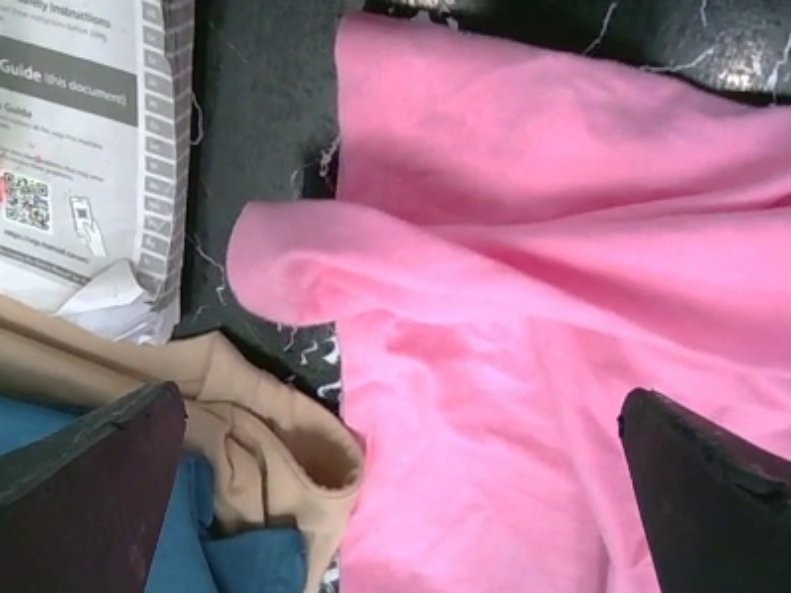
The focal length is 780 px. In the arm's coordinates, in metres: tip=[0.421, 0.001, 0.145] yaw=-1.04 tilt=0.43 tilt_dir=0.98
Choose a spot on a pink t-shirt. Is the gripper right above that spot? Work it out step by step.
Pink t-shirt: at (554, 235)
Spot straight below the gripper: (479, 189)
Error right in the image ≈ 0.026 m
Error up in the image ≈ -0.011 m
Image right, in the arm's axes = (cos(yaw), sin(yaw)) = (cos(-1.04), sin(-1.04)) = (0.506, -0.862)
Image up, in the arm's axes = (-sin(yaw), cos(yaw)) = (0.862, 0.506)
Move = error right · image right + error up · image up = 0.026 · (0.506, -0.862) + (-0.011) · (0.862, 0.506) = (0.004, -0.028) m
Goal = tip + move = (0.421, 0.001) + (0.004, -0.028) = (0.425, -0.027) m
Distance to move = √(0.004² + (-0.028)²) = 0.028 m
Lined up (within 0.02 m)? 0.028 ≥ 0.02, so no
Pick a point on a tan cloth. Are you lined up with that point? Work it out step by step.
Tan cloth: at (284, 459)
Spot straight below the gripper: (479, 189)
Error right in the image ≈ -0.073 m
Error up in the image ≈ -0.121 m
Image right, in the arm's axes = (cos(yaw), sin(yaw)) = (cos(-1.04), sin(-1.04)) = (0.506, -0.862)
Image up, in the arm's axes = (-sin(yaw), cos(yaw)) = (0.862, 0.506)
Move = error right · image right + error up · image up = -0.073 · (0.506, -0.862) + (-0.121) · (0.862, 0.506) = (-0.141, 0.002) m
Goal = tip + move = (0.421, 0.001) + (-0.141, 0.002) = (0.280, 0.003) m
Distance to move = √((-0.141)² + 0.002²) = 0.141 m
Lined up (within 0.02 m)? 0.141 ≥ 0.02, so no
